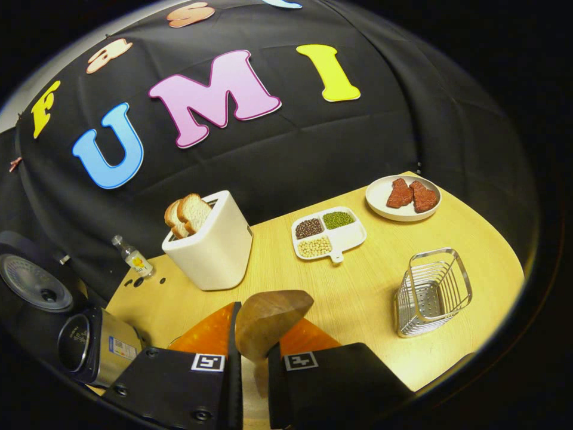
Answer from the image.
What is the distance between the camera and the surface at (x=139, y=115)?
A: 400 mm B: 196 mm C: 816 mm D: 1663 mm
A
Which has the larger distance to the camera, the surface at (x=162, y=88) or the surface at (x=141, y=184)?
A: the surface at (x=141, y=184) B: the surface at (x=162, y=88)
A
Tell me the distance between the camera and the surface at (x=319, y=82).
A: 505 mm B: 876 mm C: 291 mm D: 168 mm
A
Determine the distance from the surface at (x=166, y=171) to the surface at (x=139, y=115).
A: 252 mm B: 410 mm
A
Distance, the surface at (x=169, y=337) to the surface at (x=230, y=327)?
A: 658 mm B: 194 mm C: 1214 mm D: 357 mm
D
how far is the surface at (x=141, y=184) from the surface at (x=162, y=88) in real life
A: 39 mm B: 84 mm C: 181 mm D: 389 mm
D
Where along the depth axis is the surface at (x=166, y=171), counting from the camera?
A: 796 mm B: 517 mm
B
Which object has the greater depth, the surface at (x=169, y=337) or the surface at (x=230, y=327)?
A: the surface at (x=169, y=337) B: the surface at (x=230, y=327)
A
